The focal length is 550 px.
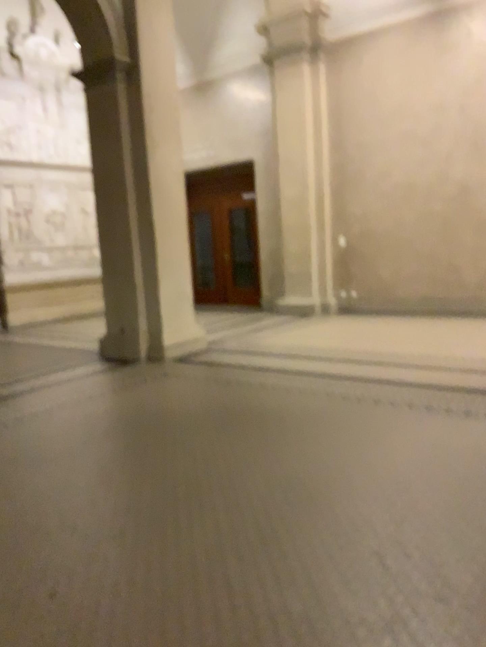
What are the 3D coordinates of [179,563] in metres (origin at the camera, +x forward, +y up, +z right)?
(2.03, -0.91, -0.23)

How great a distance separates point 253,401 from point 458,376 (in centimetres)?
163

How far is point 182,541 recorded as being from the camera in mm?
2184

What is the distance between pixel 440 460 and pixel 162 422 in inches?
70.7

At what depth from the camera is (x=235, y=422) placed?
11.9 feet

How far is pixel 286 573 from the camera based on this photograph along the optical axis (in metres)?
1.92

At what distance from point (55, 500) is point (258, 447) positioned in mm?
1119

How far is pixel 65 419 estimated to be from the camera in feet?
12.9

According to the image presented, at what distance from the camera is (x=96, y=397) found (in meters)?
4.47

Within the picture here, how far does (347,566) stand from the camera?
1950 millimetres

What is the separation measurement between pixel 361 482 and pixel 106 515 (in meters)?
1.19

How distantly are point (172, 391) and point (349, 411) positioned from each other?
1511 millimetres

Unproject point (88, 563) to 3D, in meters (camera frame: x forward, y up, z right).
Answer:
(2.07, -0.93, -0.58)

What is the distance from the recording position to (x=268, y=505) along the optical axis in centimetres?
244

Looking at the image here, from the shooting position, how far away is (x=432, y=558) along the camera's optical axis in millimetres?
1974

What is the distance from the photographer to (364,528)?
2197 mm

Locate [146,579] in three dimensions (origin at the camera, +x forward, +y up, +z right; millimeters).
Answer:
(1945, -930, -337)
